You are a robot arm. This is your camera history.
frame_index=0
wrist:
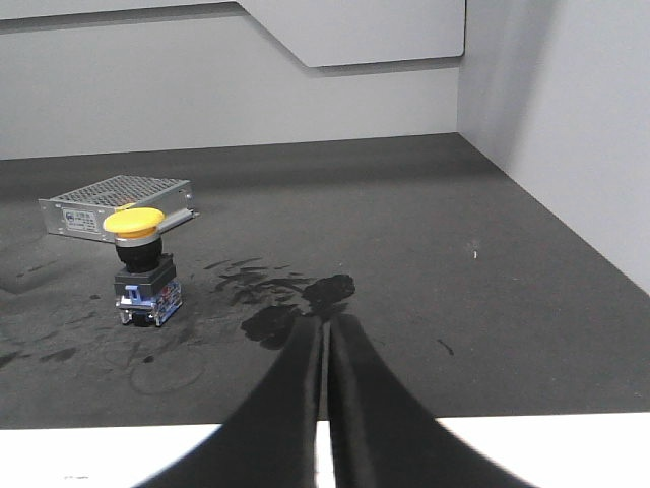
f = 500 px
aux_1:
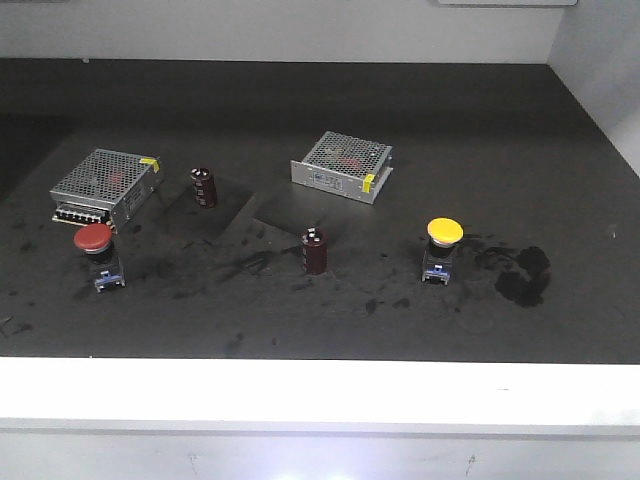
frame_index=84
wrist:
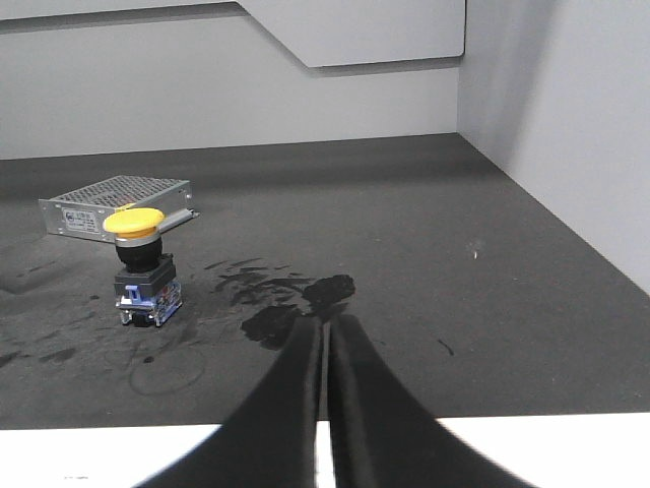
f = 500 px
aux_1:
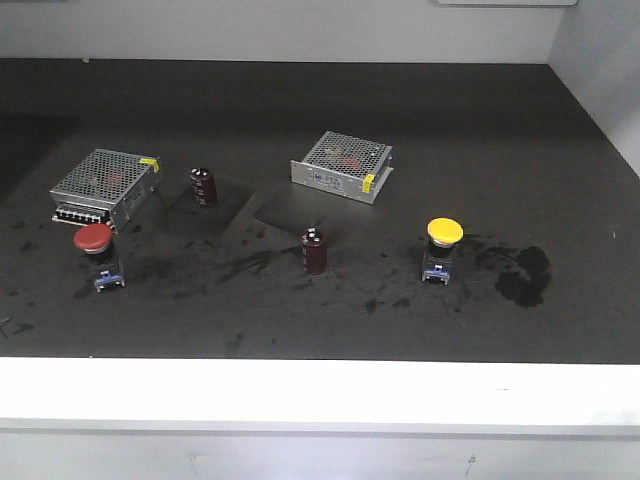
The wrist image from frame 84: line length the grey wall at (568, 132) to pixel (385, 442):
18 in
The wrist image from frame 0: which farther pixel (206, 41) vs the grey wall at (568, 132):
pixel (206, 41)
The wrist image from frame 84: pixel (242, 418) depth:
3 in
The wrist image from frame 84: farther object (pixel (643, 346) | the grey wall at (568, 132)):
the grey wall at (568, 132)
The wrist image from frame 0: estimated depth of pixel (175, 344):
13 in
